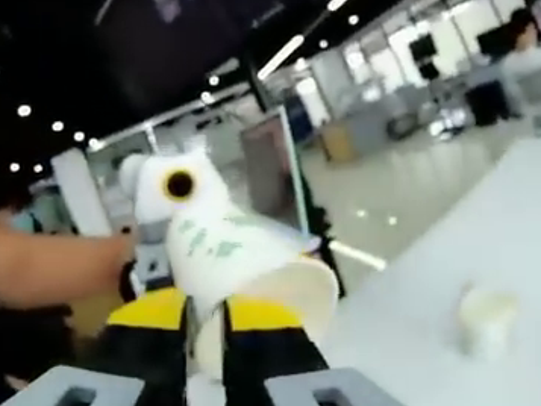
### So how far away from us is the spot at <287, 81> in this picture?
5.653 m

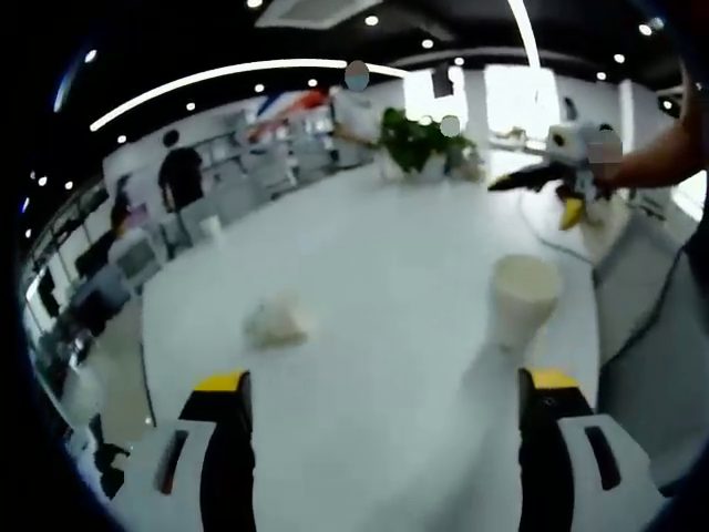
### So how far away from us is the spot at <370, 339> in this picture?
0.292 m

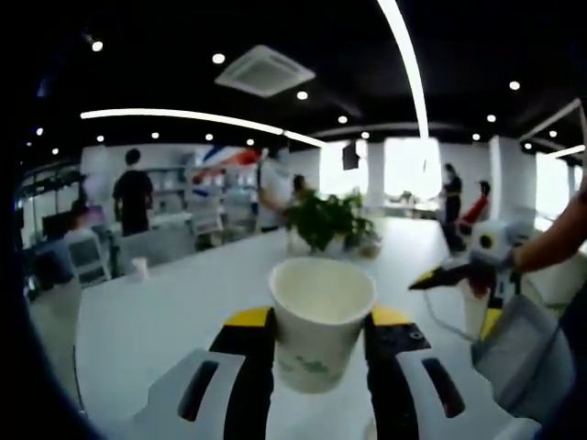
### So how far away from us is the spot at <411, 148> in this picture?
4.464 m

